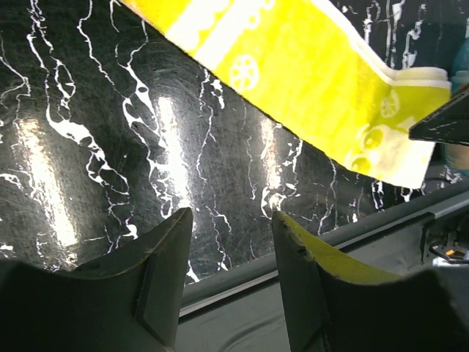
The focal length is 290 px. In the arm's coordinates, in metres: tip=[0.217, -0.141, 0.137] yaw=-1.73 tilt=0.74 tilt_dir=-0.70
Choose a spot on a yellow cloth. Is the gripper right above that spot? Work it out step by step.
Yellow cloth: at (292, 55)
Going straight down, the gripper lands at: (173, 168)
Error right in the image ≈ 0.118 m
Error up in the image ≈ 0.105 m
Image right, in the arm's axes = (cos(yaw), sin(yaw)) = (cos(-1.73), sin(-1.73)) = (-0.159, -0.987)
Image up, in the arm's axes = (-sin(yaw), cos(yaw)) = (0.987, -0.159)
Move = error right * image right + error up * image up = 0.118 * (-0.159, -0.987) + 0.105 * (0.987, -0.159) = (0.085, -0.133) m
Goal = tip + move = (0.217, -0.141) + (0.085, -0.133) = (0.302, -0.274) m
Distance to move = sqrt(0.085^2 + (-0.133)^2) = 0.158 m
Lined up (within 0.02 m)? 0.158 >= 0.02, so no
